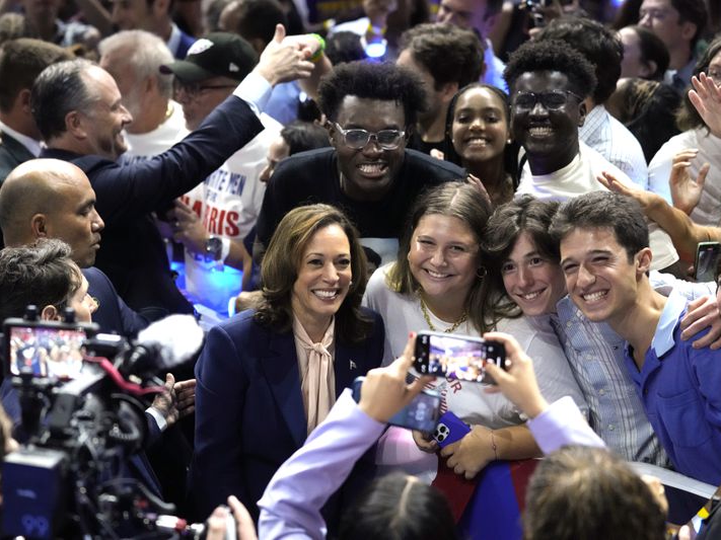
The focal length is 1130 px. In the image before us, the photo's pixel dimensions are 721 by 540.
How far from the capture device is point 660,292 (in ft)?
12.4

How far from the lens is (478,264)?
3832 mm

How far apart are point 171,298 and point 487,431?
155 cm

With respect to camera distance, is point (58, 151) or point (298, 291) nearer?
point (298, 291)

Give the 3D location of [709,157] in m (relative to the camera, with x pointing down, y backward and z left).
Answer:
(-0.47, -4.74, -1.47)

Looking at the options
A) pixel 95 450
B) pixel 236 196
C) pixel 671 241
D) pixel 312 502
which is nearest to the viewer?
pixel 95 450

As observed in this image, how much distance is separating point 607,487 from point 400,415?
73 centimetres

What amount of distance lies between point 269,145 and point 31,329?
3.00m

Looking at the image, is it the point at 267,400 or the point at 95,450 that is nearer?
the point at 95,450

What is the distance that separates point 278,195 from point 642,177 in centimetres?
152

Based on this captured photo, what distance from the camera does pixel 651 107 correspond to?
5548 millimetres

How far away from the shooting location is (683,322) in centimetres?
338

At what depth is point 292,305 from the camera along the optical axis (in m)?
3.66

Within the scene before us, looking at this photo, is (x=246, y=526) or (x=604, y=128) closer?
(x=246, y=526)

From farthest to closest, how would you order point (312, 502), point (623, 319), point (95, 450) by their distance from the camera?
point (623, 319) > point (312, 502) > point (95, 450)

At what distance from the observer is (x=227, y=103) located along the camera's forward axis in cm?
456

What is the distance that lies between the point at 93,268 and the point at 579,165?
190 cm

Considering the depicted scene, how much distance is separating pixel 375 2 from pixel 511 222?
3928 millimetres

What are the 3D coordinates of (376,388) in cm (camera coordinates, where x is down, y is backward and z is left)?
(28, -265, -4)

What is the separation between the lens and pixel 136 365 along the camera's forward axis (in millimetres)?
2376

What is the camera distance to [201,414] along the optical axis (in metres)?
3.57

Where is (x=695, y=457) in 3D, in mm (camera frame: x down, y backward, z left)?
(551, -3308, -982)

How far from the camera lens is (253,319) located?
362 cm
